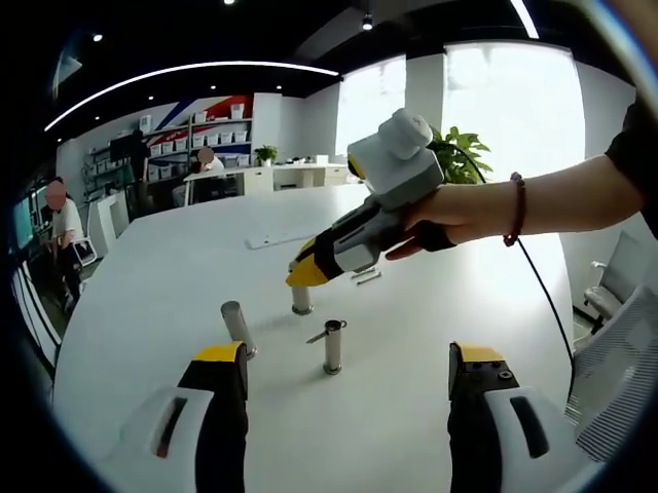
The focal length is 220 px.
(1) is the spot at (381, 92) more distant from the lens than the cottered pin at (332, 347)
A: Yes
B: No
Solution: A: Yes
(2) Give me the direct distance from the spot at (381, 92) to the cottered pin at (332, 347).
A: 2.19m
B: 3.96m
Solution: B: 3.96m
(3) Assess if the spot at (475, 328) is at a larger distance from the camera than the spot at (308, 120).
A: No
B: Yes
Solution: A: No
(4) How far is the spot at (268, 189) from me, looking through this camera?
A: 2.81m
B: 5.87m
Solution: A: 2.81m
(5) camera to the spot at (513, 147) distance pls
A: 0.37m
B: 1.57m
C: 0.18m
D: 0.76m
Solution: B: 1.57m
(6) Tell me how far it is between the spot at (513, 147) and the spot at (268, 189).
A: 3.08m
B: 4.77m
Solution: A: 3.08m
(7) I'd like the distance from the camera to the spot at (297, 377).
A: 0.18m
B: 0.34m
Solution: A: 0.18m
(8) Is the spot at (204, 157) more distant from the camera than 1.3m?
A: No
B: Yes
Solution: B: Yes
